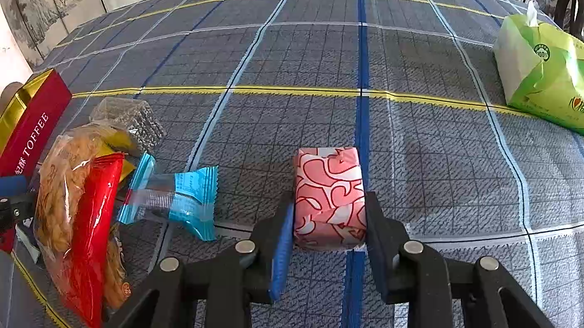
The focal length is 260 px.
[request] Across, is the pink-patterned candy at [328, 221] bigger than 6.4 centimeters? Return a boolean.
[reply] false
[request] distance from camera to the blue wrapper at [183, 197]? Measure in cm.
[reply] 11.0 centimeters
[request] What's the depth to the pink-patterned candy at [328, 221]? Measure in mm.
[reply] 100 millimeters
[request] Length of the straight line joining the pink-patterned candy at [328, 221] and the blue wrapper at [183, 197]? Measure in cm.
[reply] 7.3 centimeters
